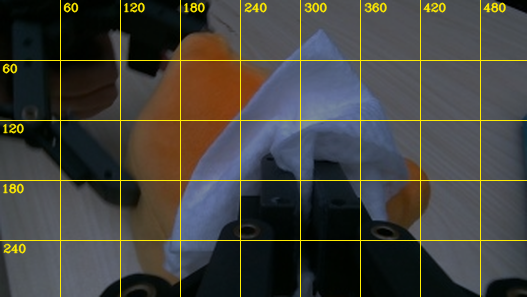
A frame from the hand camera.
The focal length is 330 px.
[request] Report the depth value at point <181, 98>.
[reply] about 12.0 cm
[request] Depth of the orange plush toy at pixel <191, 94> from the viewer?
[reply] about 12.0 cm
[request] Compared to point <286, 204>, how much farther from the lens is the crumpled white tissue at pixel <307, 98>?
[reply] about 3.0 cm
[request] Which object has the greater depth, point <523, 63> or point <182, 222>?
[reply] point <523, 63>
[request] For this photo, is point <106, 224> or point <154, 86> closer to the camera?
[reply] point <106, 224>
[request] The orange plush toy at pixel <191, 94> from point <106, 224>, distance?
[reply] about 15.4 cm
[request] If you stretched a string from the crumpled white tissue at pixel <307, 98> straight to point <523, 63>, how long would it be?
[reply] about 36.8 cm
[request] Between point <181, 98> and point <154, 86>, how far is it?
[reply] about 22.6 cm
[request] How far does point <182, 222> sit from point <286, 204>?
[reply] about 3.5 cm
